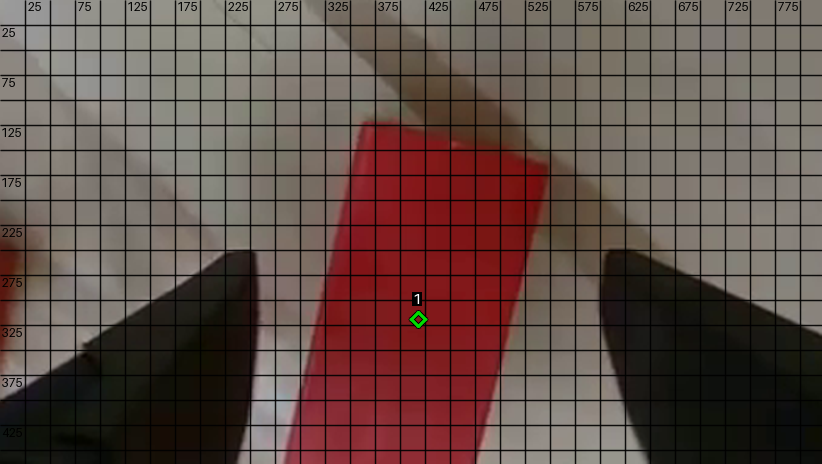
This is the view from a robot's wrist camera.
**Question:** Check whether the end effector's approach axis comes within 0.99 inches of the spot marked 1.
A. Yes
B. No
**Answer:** A

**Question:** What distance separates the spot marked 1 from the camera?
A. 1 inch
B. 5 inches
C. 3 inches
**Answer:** B

